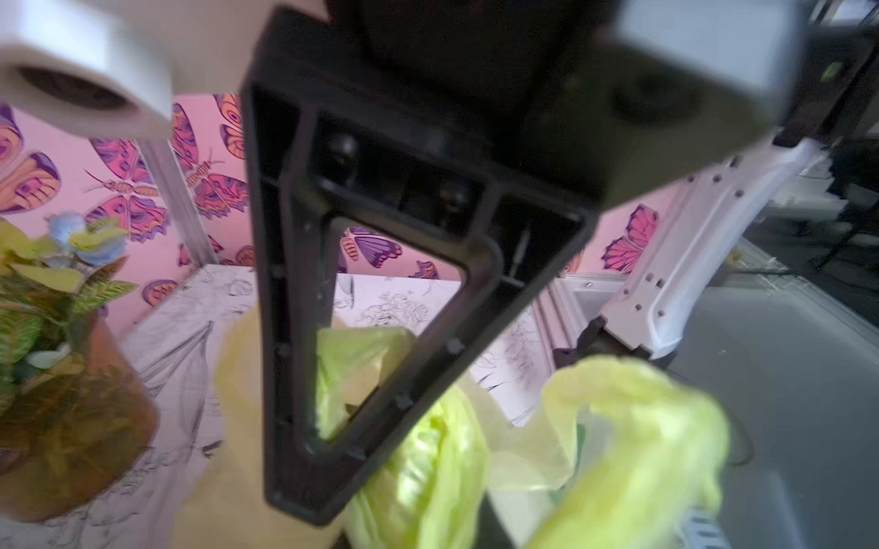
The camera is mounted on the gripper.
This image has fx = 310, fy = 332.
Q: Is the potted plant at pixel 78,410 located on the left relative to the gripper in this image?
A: Yes
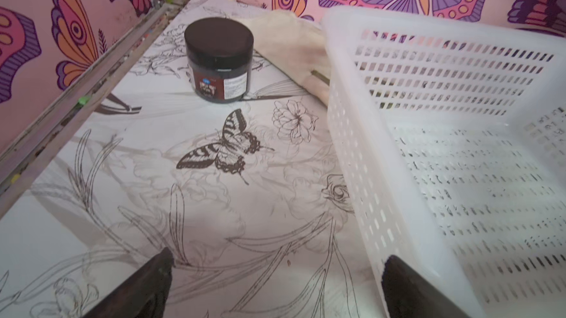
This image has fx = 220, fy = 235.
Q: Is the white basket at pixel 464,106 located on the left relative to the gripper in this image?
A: No
